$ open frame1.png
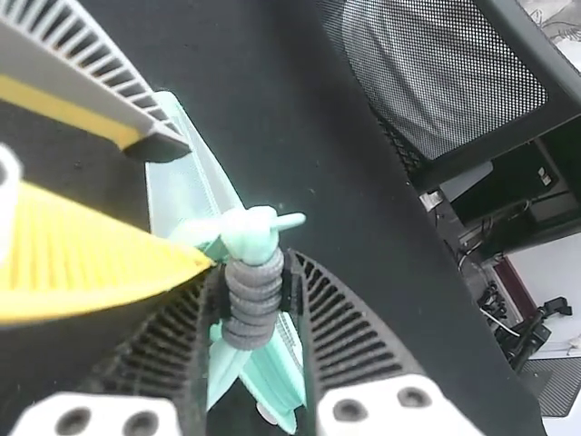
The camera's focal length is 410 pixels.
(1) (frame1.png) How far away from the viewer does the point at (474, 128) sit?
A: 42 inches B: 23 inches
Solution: B
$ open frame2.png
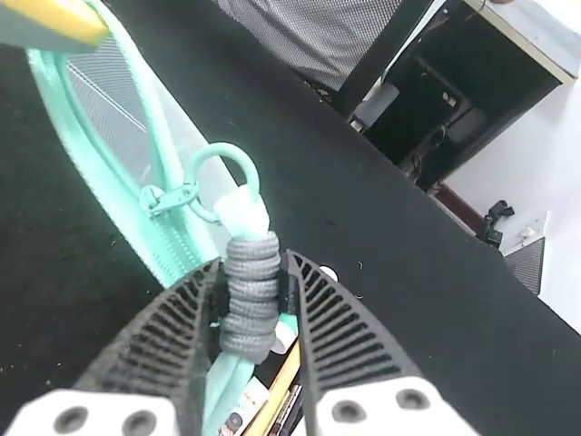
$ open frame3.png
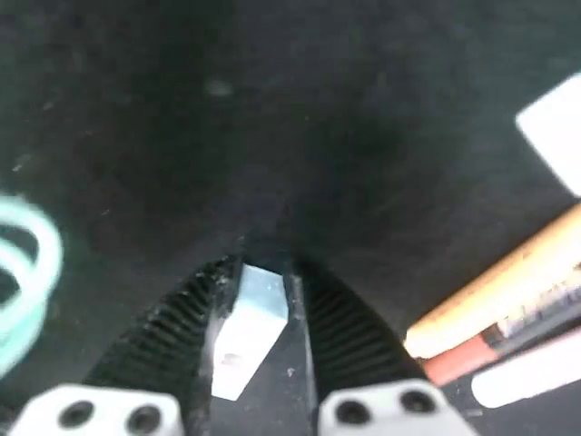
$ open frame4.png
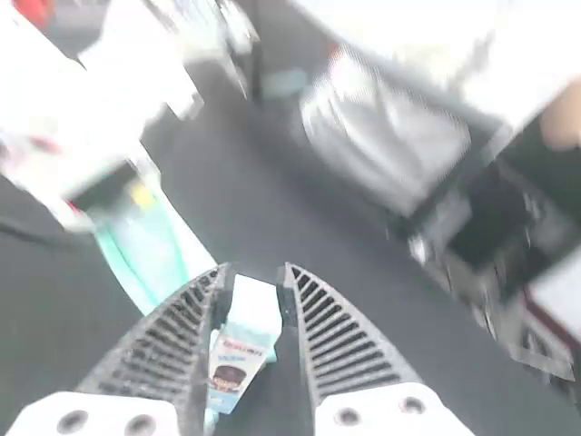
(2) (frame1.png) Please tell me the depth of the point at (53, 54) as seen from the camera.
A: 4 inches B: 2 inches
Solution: A
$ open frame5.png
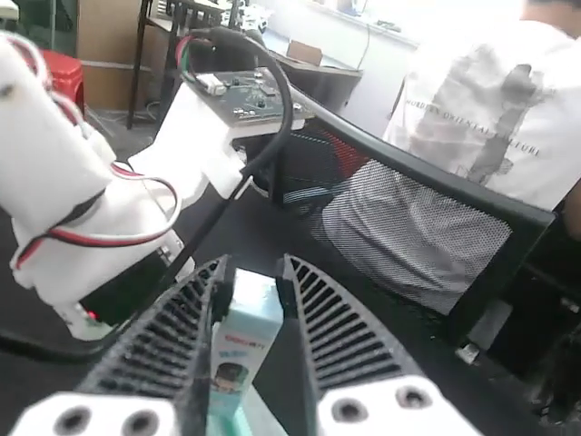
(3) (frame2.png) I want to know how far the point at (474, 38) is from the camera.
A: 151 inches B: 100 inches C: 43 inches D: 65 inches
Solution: D
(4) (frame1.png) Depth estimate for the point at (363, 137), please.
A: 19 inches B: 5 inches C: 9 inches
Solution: A
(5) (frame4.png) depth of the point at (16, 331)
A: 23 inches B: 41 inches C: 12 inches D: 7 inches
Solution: C
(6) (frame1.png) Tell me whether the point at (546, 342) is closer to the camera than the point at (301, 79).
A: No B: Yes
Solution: A
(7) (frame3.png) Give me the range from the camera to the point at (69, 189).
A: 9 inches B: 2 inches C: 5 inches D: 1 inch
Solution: C
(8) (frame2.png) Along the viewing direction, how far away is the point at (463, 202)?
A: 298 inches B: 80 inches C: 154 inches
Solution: B
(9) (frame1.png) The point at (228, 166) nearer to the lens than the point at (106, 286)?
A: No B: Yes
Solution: A
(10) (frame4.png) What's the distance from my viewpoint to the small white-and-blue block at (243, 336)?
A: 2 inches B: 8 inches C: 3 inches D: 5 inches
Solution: D
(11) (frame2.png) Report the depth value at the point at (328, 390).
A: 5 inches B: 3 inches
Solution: B
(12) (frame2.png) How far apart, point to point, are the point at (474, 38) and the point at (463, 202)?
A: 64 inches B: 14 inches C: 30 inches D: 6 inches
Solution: C
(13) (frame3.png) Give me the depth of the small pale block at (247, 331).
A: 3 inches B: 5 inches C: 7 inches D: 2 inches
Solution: B
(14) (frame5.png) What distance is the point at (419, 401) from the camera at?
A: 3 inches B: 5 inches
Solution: A
